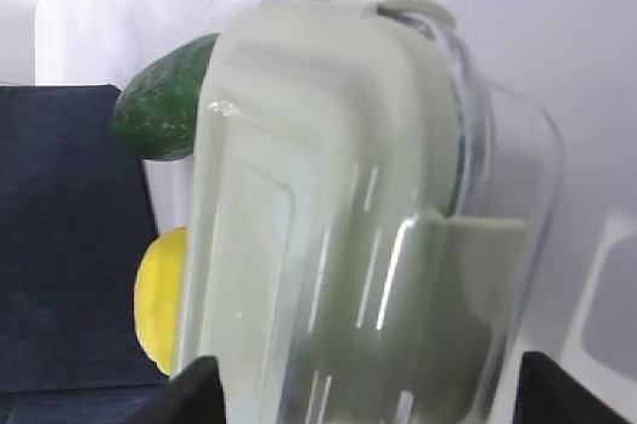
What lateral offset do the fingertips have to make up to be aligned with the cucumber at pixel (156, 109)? Compared with the fingertips, the cucumber at pixel (156, 109) sits off to the side by 8.8 cm left.
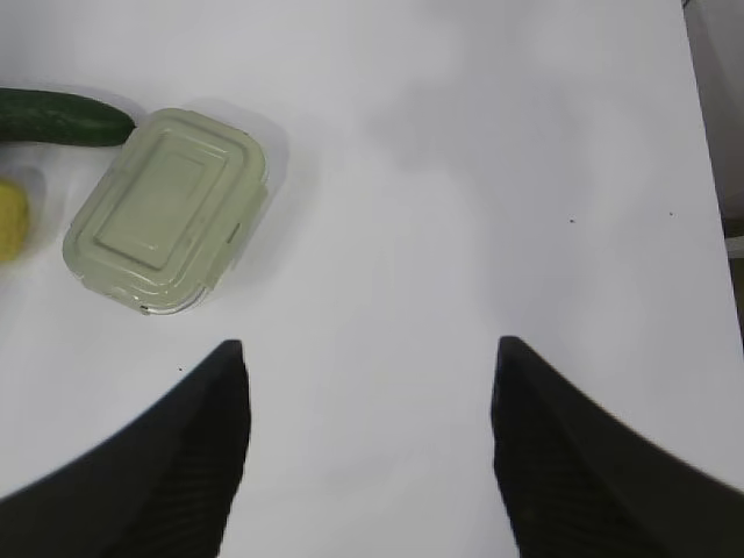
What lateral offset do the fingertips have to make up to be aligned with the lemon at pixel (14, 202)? Compared with the fingertips, the lemon at pixel (14, 202) sits off to the side by 25.7 cm left.
